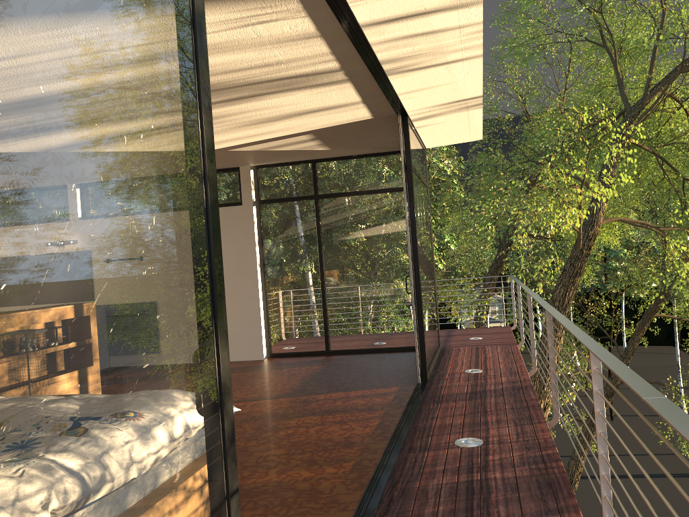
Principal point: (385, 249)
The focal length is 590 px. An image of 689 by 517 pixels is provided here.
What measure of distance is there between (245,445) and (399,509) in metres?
1.57

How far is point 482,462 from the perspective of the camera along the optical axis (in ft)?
10.8

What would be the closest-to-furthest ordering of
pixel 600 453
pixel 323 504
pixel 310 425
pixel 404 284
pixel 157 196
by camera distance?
pixel 157 196 → pixel 600 453 → pixel 323 504 → pixel 310 425 → pixel 404 284

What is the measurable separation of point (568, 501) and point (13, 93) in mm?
2708

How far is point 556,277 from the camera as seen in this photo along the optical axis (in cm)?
4075

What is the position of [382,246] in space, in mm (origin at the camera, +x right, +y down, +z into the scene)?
(-45, -36, 7410)

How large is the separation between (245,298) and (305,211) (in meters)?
1.36

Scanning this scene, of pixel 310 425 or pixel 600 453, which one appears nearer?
pixel 600 453

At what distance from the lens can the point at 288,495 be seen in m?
3.06

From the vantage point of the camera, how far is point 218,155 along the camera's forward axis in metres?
5.75

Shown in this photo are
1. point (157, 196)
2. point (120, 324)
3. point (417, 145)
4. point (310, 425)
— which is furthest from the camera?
point (417, 145)

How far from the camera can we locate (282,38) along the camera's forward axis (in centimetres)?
329

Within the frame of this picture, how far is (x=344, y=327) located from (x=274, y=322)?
3.02 feet

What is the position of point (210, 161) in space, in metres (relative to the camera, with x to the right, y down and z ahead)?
(-0.39, -0.20, 1.33)

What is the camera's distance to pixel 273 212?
7635 mm

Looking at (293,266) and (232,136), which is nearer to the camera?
(232,136)

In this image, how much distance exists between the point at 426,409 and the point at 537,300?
3.88 feet

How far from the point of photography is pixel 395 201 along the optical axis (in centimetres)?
739

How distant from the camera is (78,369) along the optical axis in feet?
2.82

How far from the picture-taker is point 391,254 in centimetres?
739

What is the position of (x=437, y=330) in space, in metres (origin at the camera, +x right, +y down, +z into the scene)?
(0.60, 0.95, 6.99)

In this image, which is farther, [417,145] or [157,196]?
[417,145]

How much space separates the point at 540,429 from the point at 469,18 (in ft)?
8.62
